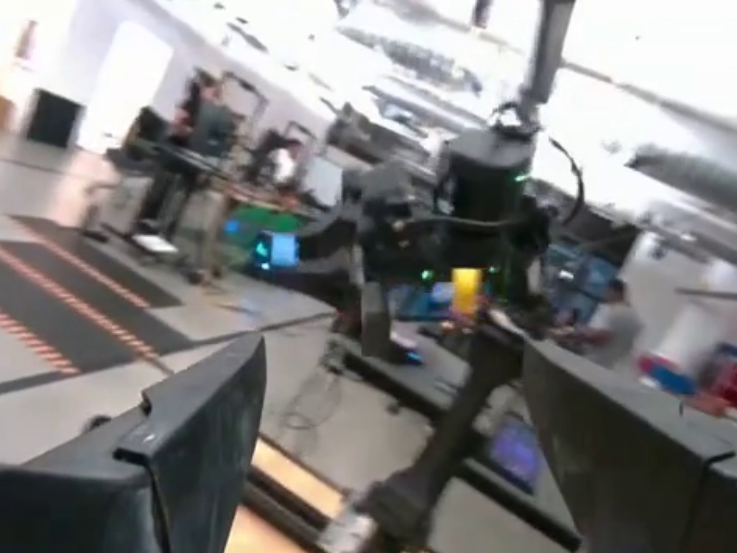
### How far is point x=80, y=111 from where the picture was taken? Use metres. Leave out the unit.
5.32

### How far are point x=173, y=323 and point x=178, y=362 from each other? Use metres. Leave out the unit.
0.54

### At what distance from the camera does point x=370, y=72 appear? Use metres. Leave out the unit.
4.88

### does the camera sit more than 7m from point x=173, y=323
no

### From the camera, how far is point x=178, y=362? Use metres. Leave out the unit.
2.86

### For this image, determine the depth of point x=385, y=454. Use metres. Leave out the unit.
3.01

